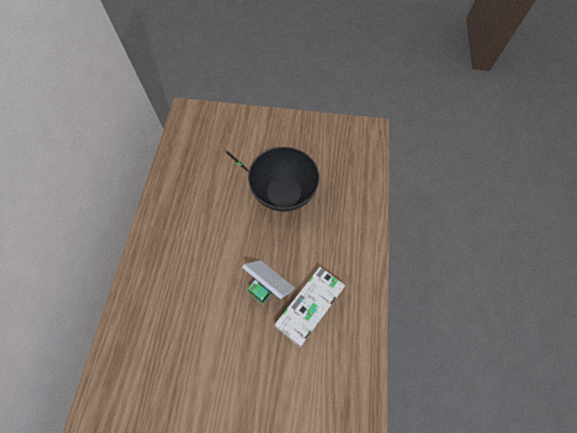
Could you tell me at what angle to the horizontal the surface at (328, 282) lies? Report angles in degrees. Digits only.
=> 0
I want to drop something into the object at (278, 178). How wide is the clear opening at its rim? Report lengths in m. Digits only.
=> 0.188
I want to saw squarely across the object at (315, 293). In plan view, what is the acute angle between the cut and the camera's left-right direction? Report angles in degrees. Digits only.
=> 38
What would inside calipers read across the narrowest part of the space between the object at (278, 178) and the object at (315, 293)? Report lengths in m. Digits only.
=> 0.165
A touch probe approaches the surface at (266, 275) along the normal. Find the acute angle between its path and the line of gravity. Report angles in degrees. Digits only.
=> 60
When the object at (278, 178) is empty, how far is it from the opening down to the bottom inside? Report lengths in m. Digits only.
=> 0.088
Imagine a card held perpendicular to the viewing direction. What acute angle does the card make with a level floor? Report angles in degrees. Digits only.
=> 25
